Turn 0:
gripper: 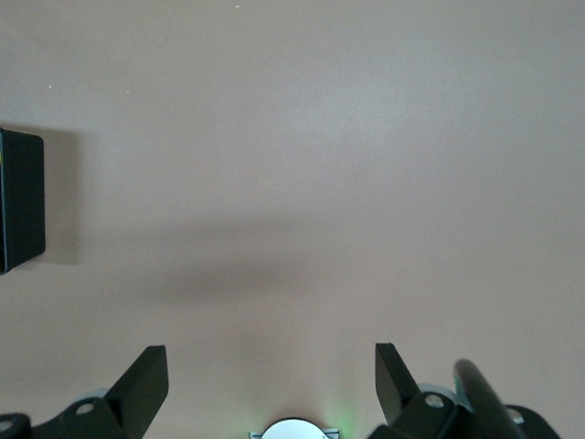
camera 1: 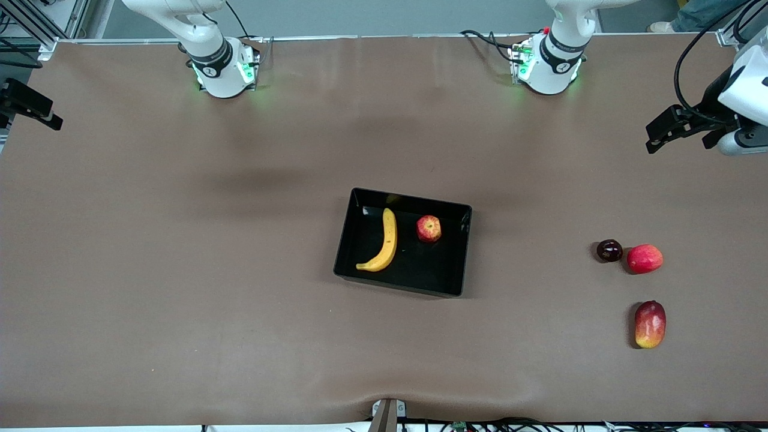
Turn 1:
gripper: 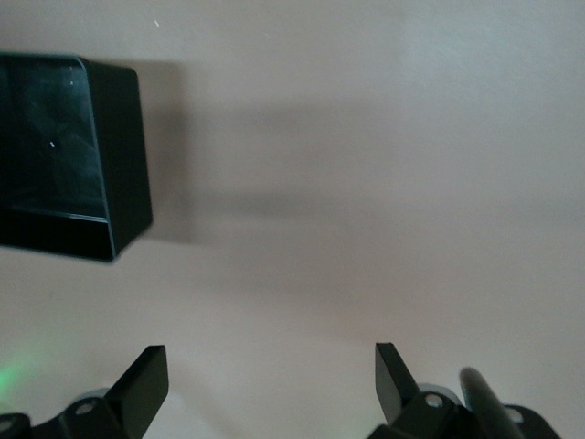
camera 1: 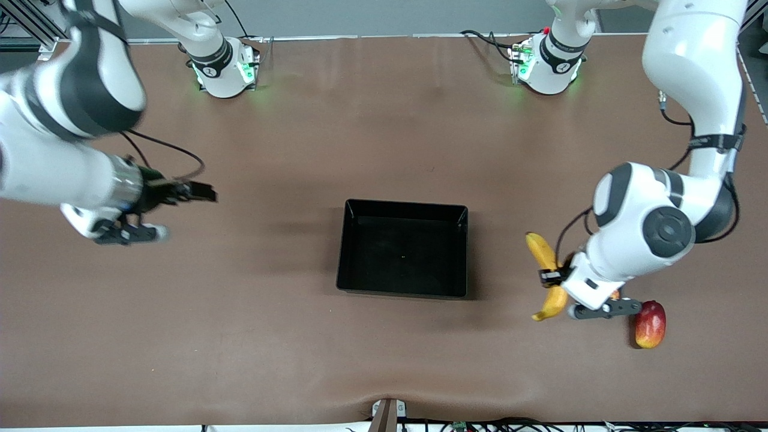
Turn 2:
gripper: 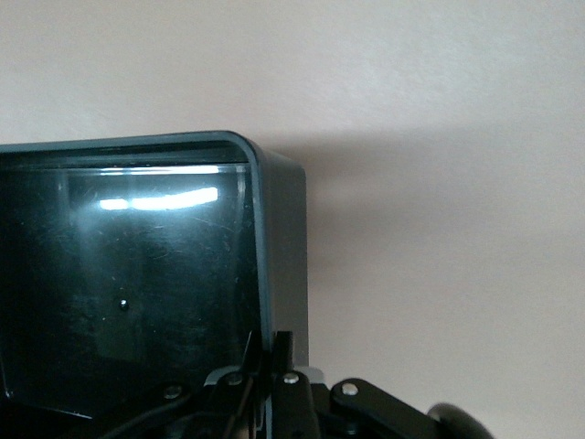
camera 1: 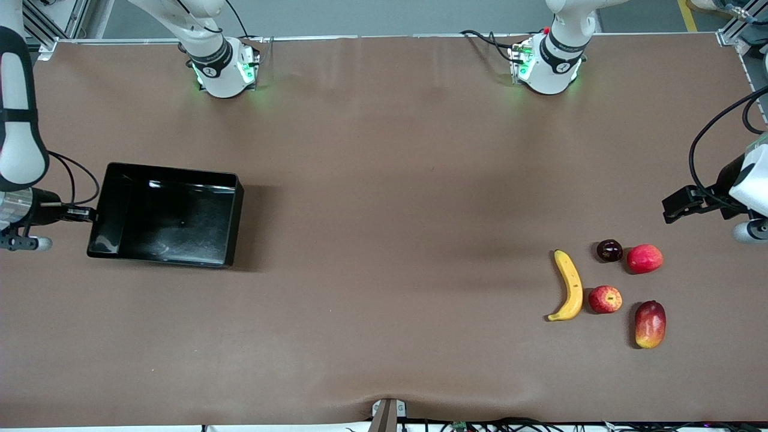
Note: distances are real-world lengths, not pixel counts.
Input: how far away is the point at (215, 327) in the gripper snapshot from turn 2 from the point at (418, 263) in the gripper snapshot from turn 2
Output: Somewhere around 0.173 m.
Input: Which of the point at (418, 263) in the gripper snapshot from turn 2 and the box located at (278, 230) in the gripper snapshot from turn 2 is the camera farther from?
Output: The point at (418, 263) in the gripper snapshot from turn 2 is the farther one.
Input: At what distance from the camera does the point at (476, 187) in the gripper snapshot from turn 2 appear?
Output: I'd estimate 0.276 m.
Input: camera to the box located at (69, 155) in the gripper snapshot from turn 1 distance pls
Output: About 0.488 m from the camera.
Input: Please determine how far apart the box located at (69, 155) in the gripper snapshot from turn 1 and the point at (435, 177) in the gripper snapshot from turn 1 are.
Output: They're about 0.489 m apart.
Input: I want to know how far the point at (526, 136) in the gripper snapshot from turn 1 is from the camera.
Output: Close to 0.385 m.
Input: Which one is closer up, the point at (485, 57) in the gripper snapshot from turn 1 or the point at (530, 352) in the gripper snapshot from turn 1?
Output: Going with the point at (485, 57) in the gripper snapshot from turn 1.
